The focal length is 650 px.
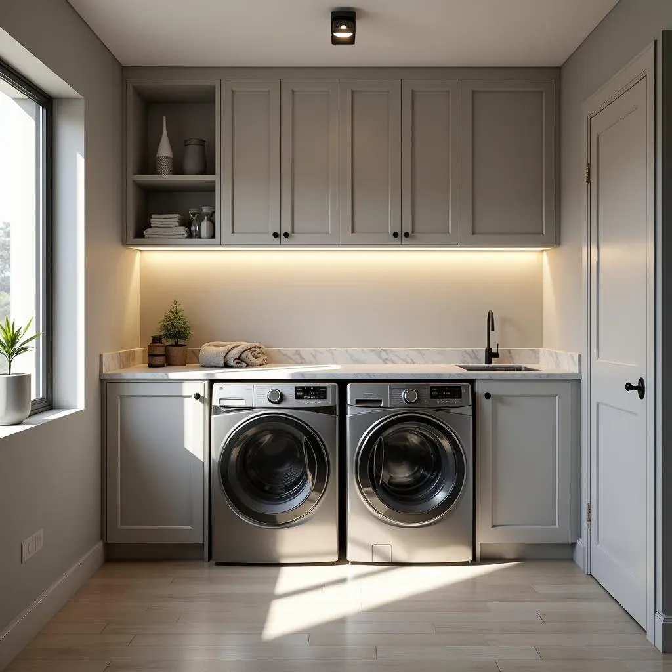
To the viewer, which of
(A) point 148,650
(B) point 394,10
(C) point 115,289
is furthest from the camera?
(C) point 115,289

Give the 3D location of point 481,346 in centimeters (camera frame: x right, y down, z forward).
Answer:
(84, 6, 375)

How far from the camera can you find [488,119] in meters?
3.41

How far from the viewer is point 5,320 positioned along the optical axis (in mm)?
2467

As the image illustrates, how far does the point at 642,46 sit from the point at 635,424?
143 centimetres

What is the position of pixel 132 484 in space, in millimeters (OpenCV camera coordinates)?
(-978, 713, 3109)

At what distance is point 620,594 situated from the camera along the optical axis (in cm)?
264

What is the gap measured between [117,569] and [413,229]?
2223 millimetres

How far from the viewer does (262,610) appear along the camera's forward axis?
2.59 m

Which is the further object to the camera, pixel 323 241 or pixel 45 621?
pixel 323 241

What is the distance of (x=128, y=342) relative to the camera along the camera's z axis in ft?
11.6

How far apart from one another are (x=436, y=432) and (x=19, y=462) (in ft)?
5.84

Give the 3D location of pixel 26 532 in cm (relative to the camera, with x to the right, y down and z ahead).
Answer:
(-113, 72, 236)

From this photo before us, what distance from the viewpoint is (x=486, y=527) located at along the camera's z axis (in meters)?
3.11

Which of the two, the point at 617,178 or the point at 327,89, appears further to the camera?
the point at 327,89

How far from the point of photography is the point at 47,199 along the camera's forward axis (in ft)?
9.28

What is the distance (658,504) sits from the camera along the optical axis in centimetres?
230

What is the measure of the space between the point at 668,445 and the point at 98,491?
2456mm

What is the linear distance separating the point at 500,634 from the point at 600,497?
833 millimetres

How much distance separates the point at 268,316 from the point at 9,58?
1823 mm

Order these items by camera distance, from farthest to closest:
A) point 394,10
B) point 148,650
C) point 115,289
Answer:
point 115,289 > point 394,10 > point 148,650

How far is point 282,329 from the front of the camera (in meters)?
3.74

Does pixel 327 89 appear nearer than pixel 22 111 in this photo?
No
